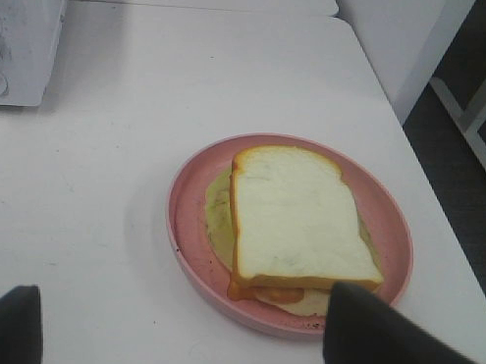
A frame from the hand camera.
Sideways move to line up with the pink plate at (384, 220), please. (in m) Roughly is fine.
The lateral offset of the pink plate from the gripper fingertips is 0.18 meters to the right.

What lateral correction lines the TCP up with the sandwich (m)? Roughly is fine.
The sideways correction needed to align the end effector with the sandwich is 0.08 meters to the right.

